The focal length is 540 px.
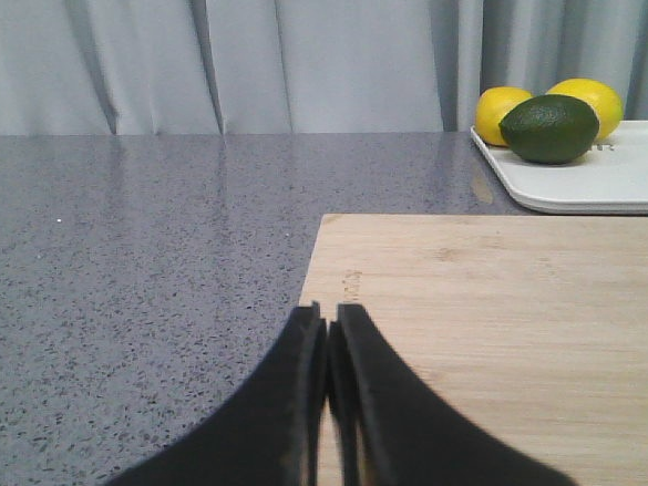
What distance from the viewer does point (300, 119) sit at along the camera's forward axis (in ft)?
2.247

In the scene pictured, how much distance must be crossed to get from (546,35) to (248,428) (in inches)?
28.01

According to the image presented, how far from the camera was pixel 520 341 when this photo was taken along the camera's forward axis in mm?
246

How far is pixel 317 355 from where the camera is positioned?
10.4 cm

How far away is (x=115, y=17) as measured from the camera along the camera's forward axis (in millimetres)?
637

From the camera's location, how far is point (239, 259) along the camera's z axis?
364 millimetres

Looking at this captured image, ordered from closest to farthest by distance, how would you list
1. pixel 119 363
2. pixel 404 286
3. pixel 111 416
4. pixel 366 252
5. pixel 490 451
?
pixel 490 451
pixel 111 416
pixel 119 363
pixel 404 286
pixel 366 252

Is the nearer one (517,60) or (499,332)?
(499,332)

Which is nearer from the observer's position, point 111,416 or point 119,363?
point 111,416

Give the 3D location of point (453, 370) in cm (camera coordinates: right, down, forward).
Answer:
(5.4, 5.3, 22.9)

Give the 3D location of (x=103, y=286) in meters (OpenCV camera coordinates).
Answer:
(-0.135, 0.026, 0.338)

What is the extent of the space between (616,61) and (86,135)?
665mm

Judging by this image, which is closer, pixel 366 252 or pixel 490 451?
pixel 490 451

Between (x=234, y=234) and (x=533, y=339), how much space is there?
9.05 inches

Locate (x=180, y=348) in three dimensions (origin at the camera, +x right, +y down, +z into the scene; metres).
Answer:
(-0.072, 0.052, 0.276)

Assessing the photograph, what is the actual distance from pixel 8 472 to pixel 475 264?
24.1 cm

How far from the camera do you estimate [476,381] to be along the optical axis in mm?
222

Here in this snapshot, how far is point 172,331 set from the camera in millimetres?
289

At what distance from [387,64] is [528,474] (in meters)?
0.636

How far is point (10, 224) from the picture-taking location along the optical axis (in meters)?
0.440

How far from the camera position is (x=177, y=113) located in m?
0.685

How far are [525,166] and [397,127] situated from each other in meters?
0.201

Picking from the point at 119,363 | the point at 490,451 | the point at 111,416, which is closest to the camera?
the point at 490,451
